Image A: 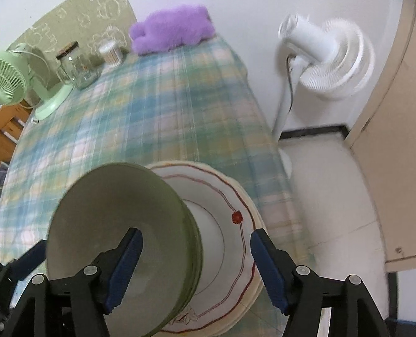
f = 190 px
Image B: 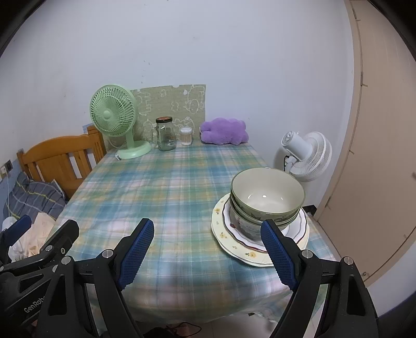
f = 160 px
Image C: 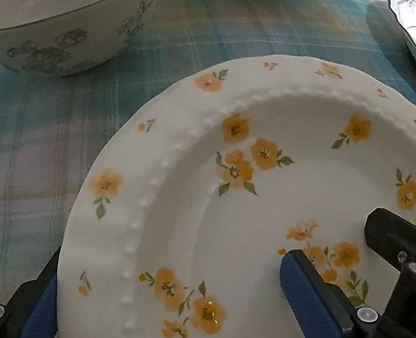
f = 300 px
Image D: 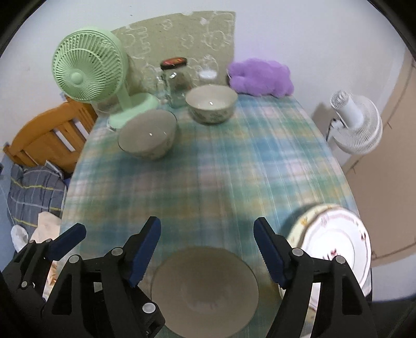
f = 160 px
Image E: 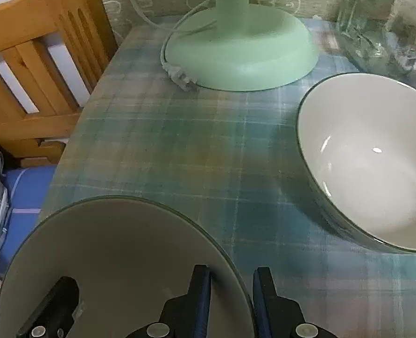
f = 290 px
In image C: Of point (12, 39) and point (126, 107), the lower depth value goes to point (12, 39).
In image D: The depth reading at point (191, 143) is 36 centimeters.
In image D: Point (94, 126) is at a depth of 43 centimeters.
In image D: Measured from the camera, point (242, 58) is 42 centimeters away.
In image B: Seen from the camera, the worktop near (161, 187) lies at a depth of 46 centimeters.
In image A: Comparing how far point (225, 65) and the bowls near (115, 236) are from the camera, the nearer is the bowls near (115, 236).
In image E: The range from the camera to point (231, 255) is 18 centimeters.
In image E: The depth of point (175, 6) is 38 centimeters.
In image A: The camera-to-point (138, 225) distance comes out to 14 centimeters.
